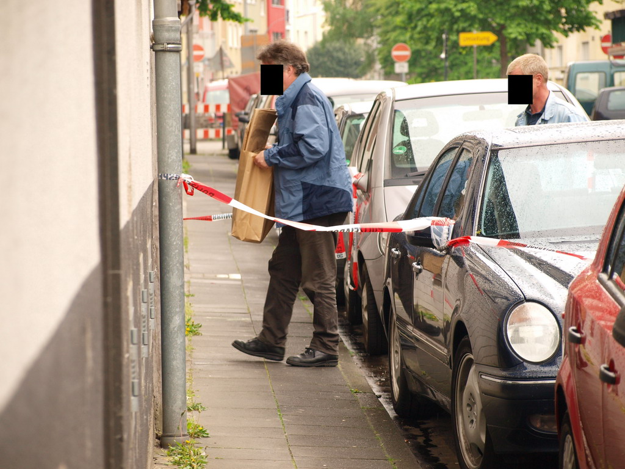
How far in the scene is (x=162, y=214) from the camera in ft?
30.7

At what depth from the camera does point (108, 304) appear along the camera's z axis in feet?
13.2

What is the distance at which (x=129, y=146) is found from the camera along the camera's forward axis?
5148 mm

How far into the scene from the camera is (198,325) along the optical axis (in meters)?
15.1

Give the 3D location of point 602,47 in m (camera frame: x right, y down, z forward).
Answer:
(8.86, -5.71, 62.03)

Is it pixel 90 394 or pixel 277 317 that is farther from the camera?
pixel 277 317

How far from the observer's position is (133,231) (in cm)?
541

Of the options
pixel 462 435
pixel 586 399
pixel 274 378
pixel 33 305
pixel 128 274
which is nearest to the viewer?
pixel 33 305

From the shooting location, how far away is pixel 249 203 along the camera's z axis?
13023 mm

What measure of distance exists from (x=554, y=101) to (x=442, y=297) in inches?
178

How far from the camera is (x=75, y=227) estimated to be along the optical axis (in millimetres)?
3461

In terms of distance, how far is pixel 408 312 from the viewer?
11.0 meters

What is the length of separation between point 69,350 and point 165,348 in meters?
6.14

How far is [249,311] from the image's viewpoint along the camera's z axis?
1714cm

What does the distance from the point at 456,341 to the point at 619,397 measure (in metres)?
3.47

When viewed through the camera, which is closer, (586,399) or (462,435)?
(586,399)

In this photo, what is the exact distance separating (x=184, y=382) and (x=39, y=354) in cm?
667

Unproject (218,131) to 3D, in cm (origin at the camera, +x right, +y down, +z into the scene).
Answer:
(-303, -330, 6525)

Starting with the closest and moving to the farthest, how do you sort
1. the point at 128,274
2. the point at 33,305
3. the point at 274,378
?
the point at 33,305
the point at 128,274
the point at 274,378

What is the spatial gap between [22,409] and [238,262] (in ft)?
66.5

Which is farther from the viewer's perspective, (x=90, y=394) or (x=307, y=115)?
(x=307, y=115)

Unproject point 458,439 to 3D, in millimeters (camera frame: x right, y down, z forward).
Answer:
(644, 902, 8953)

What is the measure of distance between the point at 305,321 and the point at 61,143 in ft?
44.4
